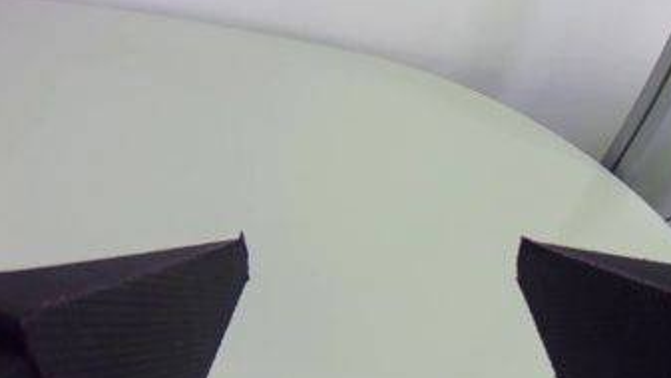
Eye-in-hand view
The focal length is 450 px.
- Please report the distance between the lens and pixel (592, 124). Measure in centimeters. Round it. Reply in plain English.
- From where the picture was taken, pixel (592, 124) is about 82 centimeters away.
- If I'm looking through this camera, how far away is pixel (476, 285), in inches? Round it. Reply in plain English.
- Pixel (476, 285) lies at roughly 15 inches from the camera.
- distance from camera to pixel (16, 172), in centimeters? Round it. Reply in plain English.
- From where the picture was taken, pixel (16, 172) is about 35 centimeters away.
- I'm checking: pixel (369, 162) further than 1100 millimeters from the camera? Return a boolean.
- False
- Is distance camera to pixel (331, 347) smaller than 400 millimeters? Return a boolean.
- True
